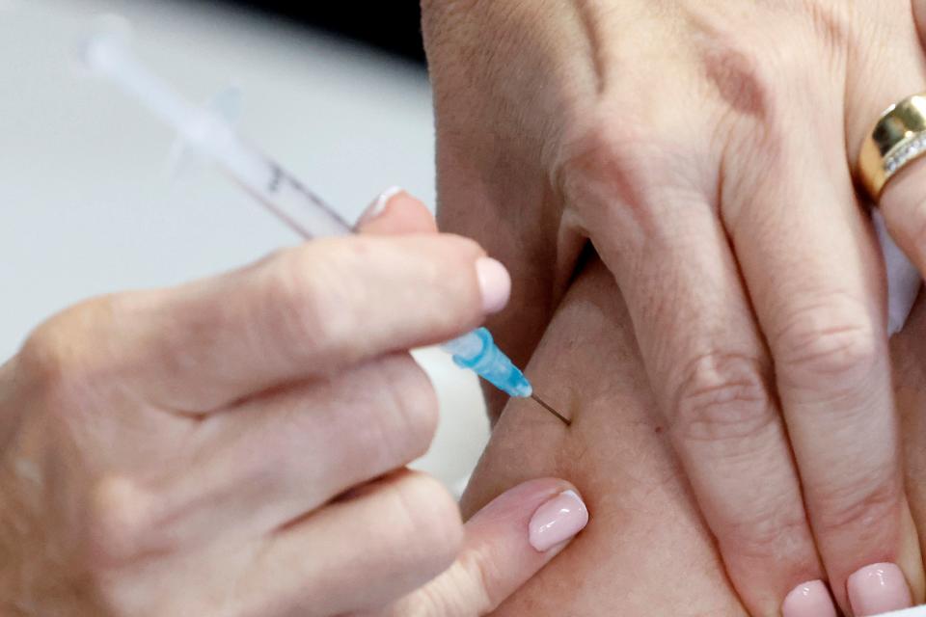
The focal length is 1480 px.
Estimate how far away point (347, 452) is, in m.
0.253
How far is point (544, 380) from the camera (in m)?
0.349
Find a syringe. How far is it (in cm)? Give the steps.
Location: (274, 185)
Opposite edges: (89, 39), (567, 424)
Size in the image = √((567 − 89)² + (424 − 39)²) = 614 px
Real size ≈ 10.8 cm
Depth = focal length × real size / size in the image = 1480 × 10.8 / 614 = 26.0 cm
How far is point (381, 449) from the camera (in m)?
0.255
